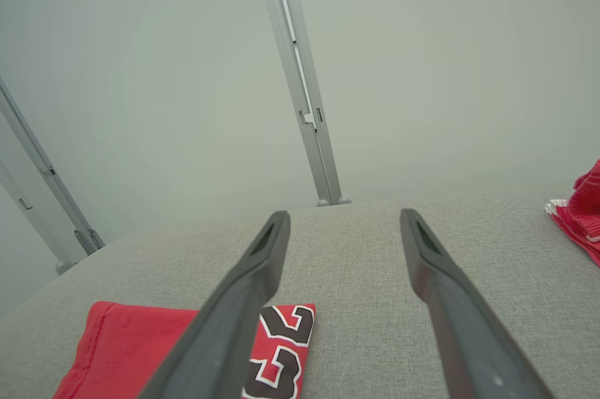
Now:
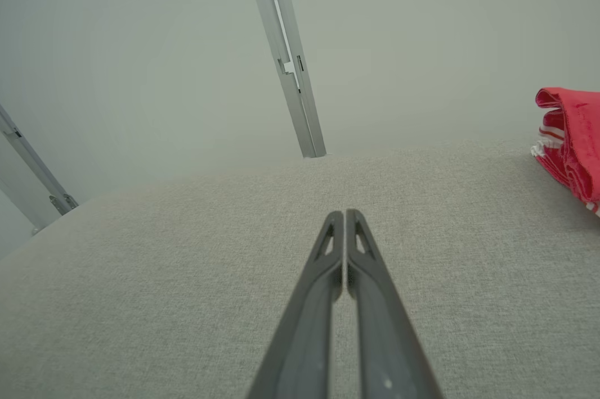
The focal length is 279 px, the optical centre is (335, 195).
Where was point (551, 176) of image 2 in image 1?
[566, 236]
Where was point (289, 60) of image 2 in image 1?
[309, 112]
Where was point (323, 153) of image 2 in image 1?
[339, 197]
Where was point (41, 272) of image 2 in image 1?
[70, 316]
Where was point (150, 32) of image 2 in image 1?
[183, 86]
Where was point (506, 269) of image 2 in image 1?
[526, 337]
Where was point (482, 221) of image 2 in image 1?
[499, 284]
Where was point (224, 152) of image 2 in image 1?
[244, 194]
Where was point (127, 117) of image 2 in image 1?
[156, 160]
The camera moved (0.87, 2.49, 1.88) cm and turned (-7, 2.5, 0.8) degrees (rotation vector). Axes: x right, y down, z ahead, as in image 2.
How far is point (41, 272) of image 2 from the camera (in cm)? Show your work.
Match in image 1: (70, 316)
Lens distortion: too large to triangulate
Depth ≈ 34.3 cm
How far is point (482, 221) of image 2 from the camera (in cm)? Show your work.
Match in image 1: (499, 284)
Lens distortion: small
Without the rotation = (499, 284) rotated by (7, -2.5, -0.8) degrees = (479, 244)
Disparity in y = 244 - 221 = 23 px
Pixels from centre = 244 - 195 = 49 px
Depth = (focal length * move down - pixels from centre * move ahead) / disparity = (279 * 2.49 - 49 * 1.88) / 23 = (694.71 - 92.12) / 23 = 602.59 / 23 = 26.2 cm
